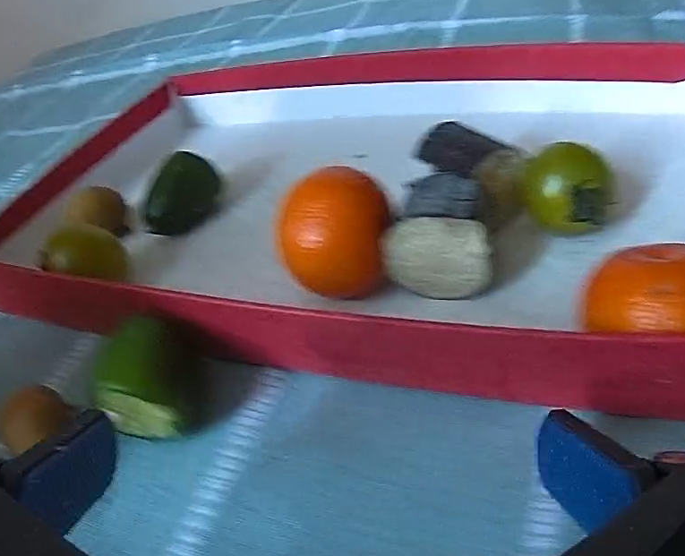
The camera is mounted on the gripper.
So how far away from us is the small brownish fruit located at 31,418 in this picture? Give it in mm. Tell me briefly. Looks like 193 millimetres.
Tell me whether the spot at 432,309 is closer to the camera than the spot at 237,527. no
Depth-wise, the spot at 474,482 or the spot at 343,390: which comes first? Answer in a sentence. The spot at 474,482 is the nearer one.
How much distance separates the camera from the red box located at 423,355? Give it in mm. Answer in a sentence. That's 178 millimetres.
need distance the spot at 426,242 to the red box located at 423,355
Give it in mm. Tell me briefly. Approximately 45 millimetres.
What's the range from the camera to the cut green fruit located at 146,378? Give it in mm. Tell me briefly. Maybe 187 millimetres.
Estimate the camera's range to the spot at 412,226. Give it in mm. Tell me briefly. Maybe 208 millimetres.
